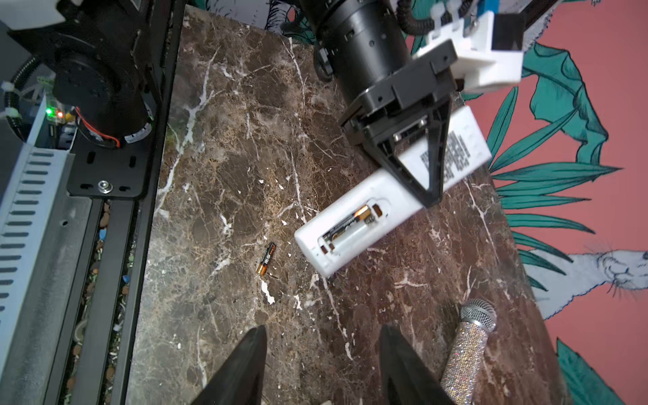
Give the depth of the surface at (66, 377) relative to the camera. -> About 21.4 cm
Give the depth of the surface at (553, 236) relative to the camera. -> About 49.6 cm
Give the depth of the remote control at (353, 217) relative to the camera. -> About 19.8 cm
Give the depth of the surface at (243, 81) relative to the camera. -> About 39.9 cm
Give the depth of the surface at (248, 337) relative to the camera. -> About 8.3 cm
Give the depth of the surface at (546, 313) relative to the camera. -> About 50.2 cm
